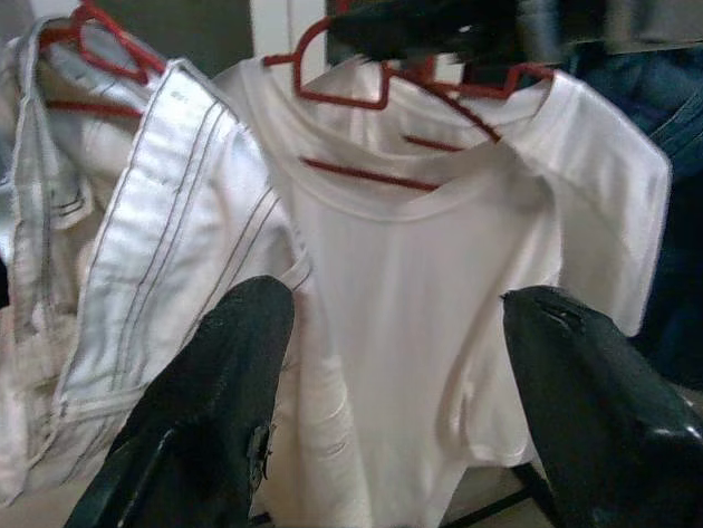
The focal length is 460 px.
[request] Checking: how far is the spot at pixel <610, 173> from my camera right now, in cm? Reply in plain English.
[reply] Close to 33.6cm.
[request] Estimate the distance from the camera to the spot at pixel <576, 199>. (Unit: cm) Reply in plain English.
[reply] Roughly 34.9cm from the viewpoint.
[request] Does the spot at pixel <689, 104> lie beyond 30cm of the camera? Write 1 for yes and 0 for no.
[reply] 1
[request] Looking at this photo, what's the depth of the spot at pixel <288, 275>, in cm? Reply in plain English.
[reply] I'd estimate 23.5cm.
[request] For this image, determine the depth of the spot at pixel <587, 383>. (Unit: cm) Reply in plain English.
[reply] Close to 6.9cm.
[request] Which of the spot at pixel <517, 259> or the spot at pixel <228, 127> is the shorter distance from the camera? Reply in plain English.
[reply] The spot at pixel <228, 127> is closer to the camera.
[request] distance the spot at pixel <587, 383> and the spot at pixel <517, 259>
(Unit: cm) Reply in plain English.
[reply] About 32.3cm.
